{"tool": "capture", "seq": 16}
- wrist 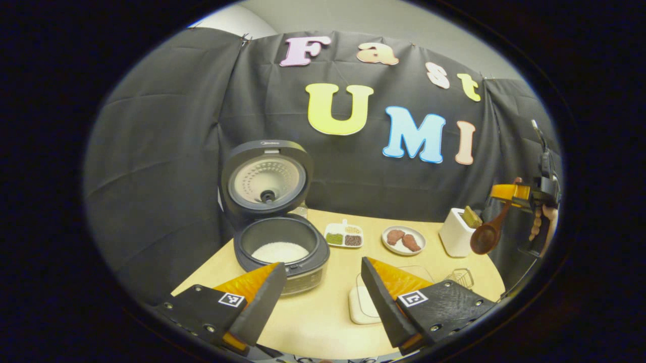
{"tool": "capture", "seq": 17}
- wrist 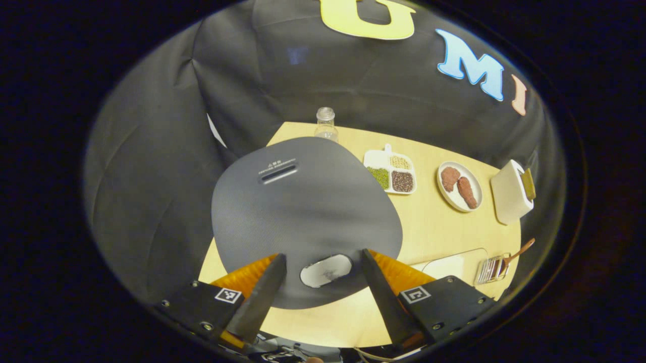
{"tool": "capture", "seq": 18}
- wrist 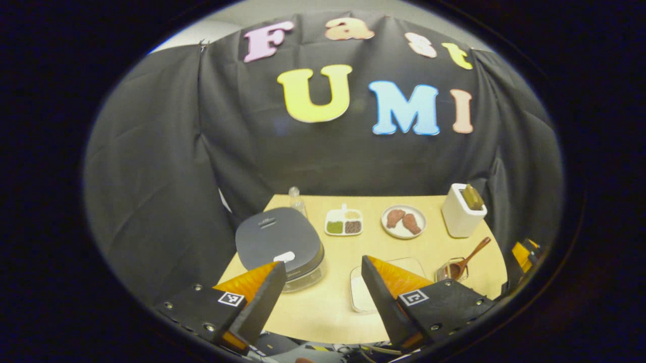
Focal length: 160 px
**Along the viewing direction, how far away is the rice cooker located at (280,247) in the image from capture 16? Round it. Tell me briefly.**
0.47 m or so.

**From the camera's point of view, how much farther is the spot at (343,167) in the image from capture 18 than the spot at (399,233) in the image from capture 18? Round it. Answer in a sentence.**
That's about 0.26 m.

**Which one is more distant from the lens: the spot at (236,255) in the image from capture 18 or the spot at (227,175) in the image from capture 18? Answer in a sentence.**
The spot at (227,175) in the image from capture 18 lies farther out.

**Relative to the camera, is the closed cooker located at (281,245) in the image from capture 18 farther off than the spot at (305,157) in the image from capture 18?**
No.

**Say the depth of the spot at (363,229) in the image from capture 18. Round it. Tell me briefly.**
Maybe 0.64 m.

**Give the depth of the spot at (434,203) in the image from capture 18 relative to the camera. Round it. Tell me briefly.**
0.76 m from the camera.

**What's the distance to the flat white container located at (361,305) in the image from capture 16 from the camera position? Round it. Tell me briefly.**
About 0.25 m.

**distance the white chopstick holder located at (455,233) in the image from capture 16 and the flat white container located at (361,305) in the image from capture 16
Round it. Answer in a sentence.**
The distance is about 0.56 m.

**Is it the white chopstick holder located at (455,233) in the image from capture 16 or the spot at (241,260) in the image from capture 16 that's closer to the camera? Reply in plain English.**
The spot at (241,260) in the image from capture 16, it seems.

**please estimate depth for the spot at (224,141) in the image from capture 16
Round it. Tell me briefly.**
Approximately 0.83 m.

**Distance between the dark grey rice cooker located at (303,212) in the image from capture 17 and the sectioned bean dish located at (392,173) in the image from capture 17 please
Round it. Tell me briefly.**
0.37 m or so.

